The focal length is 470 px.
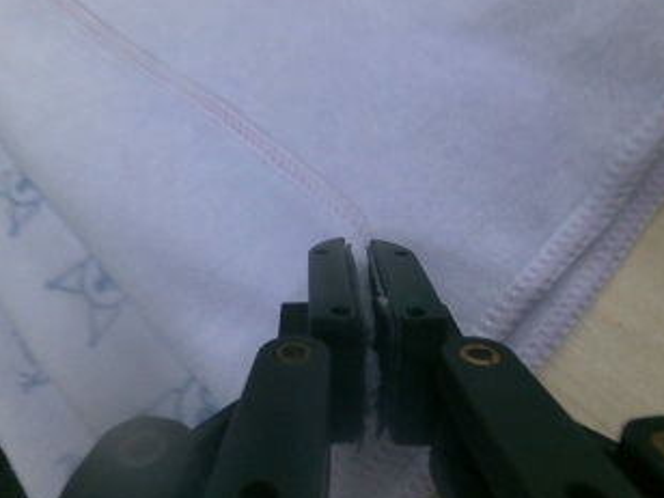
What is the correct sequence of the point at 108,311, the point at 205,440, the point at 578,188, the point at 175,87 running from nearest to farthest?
the point at 205,440
the point at 578,188
the point at 108,311
the point at 175,87

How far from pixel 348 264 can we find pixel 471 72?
0.218ft

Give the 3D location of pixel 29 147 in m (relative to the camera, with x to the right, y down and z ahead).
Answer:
(-0.116, -0.039, 0.174)

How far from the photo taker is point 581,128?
4.14 inches

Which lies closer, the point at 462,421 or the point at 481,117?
the point at 462,421

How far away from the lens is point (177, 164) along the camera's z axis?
150mm

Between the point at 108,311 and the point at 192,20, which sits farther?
the point at 192,20

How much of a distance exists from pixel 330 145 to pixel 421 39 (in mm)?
42

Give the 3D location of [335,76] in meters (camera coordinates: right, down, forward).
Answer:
(0.001, -0.053, 0.144)

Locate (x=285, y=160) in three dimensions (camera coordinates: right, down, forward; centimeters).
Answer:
(-1.4, -2.6, 13.7)

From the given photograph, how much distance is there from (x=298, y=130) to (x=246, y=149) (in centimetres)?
1.7

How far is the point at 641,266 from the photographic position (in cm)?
9.1

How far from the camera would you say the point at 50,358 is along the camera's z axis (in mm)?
139

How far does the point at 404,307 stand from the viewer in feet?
0.264

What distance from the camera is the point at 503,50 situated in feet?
0.406

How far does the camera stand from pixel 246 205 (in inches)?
5.22

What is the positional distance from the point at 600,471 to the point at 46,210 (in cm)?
18.2

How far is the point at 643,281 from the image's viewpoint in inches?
4.15

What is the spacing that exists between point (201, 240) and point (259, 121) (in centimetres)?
4.5

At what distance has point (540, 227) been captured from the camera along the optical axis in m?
0.098

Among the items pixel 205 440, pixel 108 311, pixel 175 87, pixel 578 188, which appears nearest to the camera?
pixel 205 440

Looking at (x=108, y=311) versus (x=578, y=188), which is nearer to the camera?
(x=578, y=188)

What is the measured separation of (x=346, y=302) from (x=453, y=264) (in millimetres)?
30
